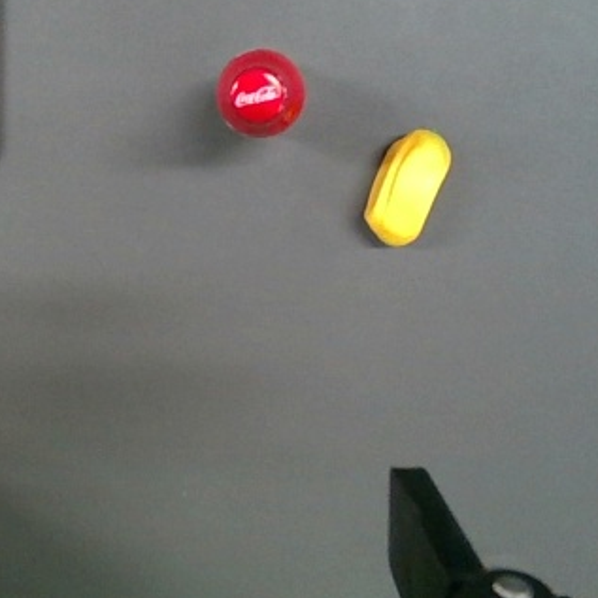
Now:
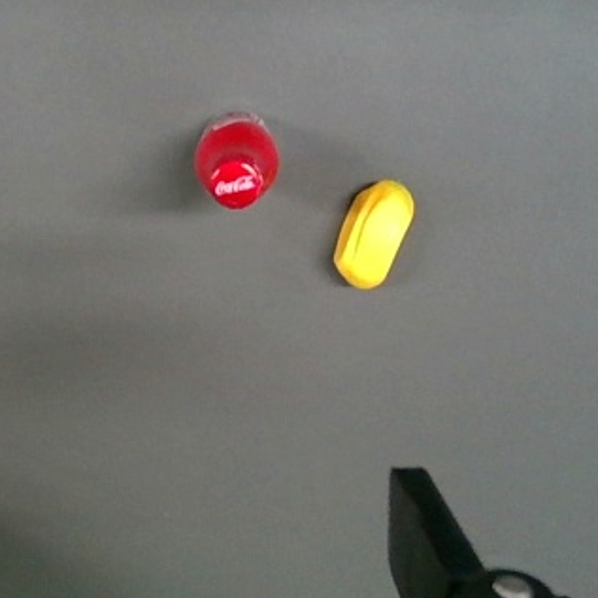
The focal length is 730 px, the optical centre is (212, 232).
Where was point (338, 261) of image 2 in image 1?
[369, 216]
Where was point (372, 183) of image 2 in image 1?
[406, 133]
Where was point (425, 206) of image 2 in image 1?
[463, 159]
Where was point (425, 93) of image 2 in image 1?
[462, 39]
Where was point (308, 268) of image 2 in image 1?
[336, 227]
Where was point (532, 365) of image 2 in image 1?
[580, 336]
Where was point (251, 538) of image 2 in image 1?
[275, 522]
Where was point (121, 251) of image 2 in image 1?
[141, 208]
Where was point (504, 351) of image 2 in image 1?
[549, 321]
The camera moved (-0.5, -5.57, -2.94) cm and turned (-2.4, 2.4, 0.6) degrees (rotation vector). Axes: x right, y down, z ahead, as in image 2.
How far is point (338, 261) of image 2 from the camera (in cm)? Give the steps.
In image 1: (369, 216)
Lens distortion: small
With the camera's turn undone = (369, 216) rotated by (2.4, -2.4, -0.6) degrees = (337, 184)
Disparity in y = 184 - 261 = -77 px
Pixels from centre = 184 - 232 = -48 px
Depth = (focal length * move down - pixels from centre * move ahead) / disparity = (730 * (-5.57) - (-48) * (-2.94)) / (-77) = (-4066.1 - 141.12) / (-77) = -4207.22 / (-77) = 54.6 cm
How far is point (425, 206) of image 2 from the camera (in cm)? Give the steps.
In image 1: (463, 159)
Lens distortion: small
With the camera's turn undone = (463, 159) rotated by (2.4, -2.4, -0.6) degrees = (430, 127)
Disparity in y = 127 - 206 = -79 px
Pixels from centre = 127 - 232 = -105 px
Depth = (focal length * move down - pixels from centre * move ahead) / disparity = (730 * (-5.57) - (-105) * (-2.94)) / (-79) = (-4066.1 - 308.7) / (-79) = -4374.8 / (-79) = 55.4 cm
